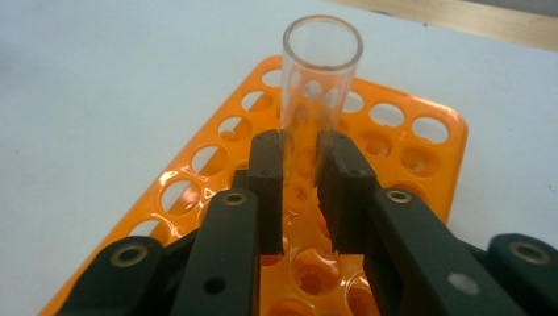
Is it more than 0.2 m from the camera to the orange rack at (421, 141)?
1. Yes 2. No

2.

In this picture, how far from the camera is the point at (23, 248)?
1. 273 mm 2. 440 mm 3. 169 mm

3.

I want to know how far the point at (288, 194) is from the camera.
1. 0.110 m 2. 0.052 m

1.

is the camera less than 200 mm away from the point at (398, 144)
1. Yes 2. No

1.

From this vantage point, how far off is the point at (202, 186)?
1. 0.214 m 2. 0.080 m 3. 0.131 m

3.

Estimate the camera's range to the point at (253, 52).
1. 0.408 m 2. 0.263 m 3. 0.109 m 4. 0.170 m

2.

